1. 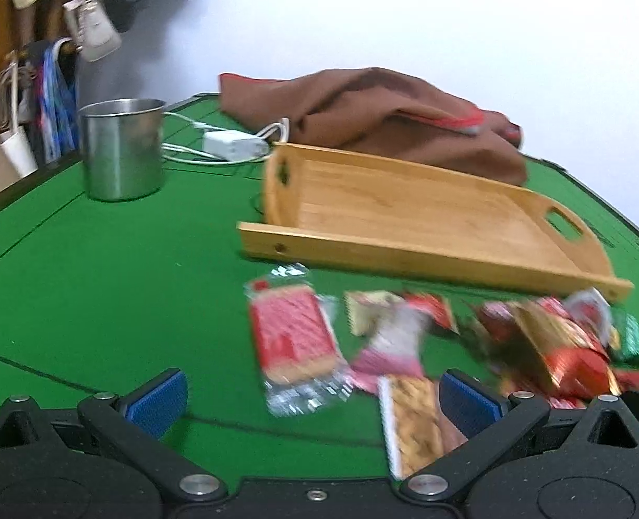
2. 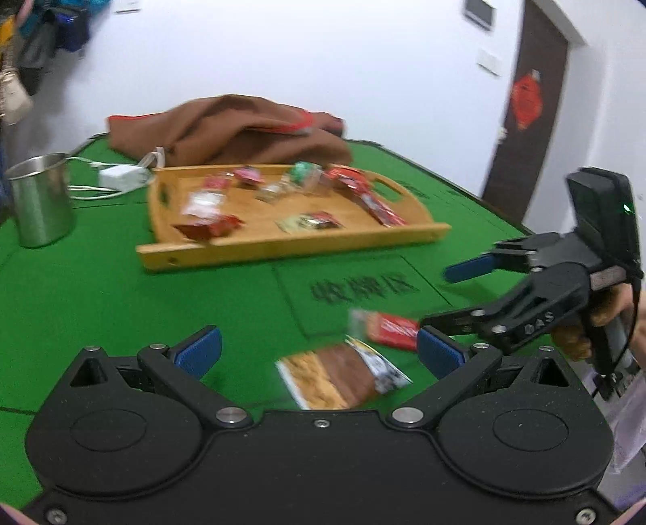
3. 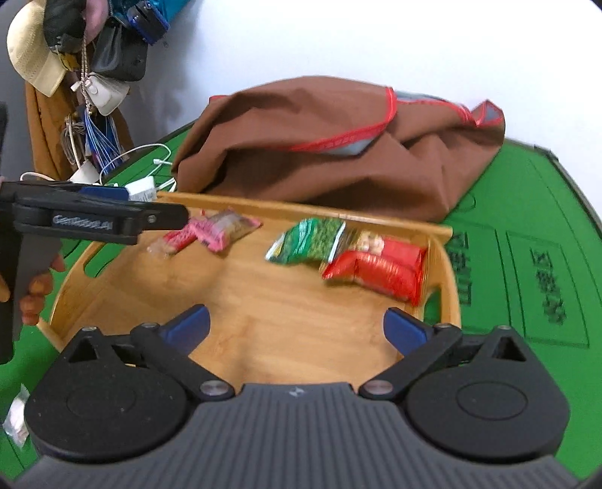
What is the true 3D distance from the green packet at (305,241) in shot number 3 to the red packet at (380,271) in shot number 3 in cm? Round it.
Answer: 7 centimeters.
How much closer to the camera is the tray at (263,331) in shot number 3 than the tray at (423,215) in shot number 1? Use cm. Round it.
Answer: 18 centimeters.
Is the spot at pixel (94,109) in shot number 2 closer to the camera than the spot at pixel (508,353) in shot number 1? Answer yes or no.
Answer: No.
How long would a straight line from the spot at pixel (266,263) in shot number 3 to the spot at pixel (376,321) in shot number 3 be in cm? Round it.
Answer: 12 centimeters.
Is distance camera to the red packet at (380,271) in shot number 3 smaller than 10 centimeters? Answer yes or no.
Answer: No.
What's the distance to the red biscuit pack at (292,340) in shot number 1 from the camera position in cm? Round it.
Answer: 19 centimeters.
